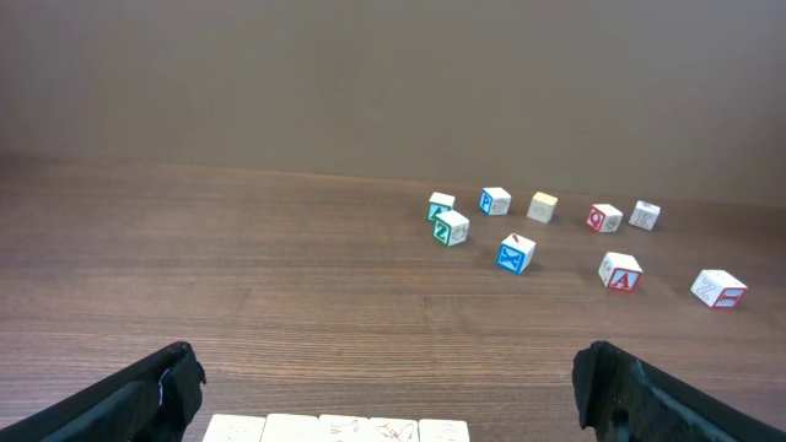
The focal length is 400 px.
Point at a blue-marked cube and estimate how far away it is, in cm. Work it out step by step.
Pixel: (516, 253)
Endpoints: (508, 269), (522, 238)
Apparent size = √((522 − 508)² + (269 − 238)²) = 34 px
Actual size ≈ 3.8 cm
Depth = focal length × actual size / apparent size = 400 × 3.8 / 34 = 44.7 cm
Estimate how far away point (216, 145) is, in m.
0.582
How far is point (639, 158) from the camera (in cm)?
64.0
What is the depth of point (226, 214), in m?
0.479
